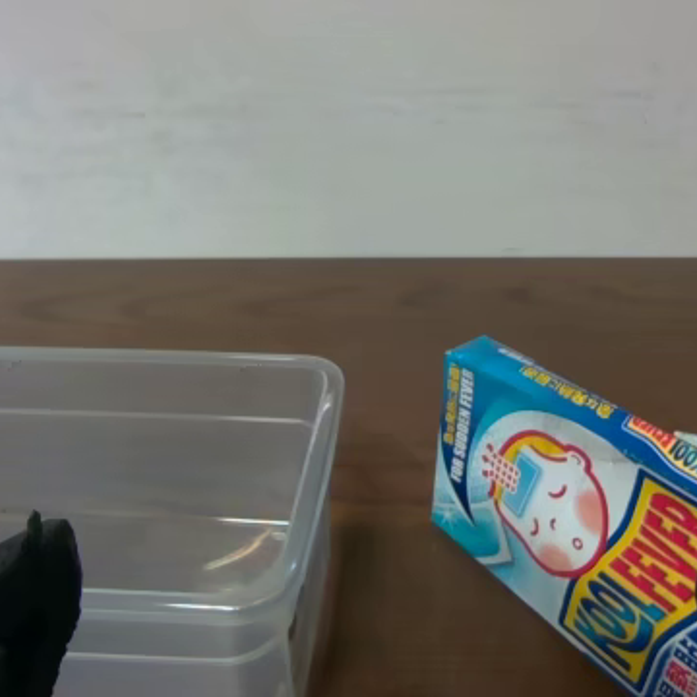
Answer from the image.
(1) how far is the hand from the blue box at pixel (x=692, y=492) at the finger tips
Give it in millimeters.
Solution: approximately 146 mm
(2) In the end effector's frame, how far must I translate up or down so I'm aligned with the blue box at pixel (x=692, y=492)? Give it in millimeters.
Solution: down 56 mm
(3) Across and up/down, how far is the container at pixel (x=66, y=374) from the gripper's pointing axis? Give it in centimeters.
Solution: left 16 cm, down 7 cm
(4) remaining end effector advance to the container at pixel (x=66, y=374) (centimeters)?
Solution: approximately 20 cm
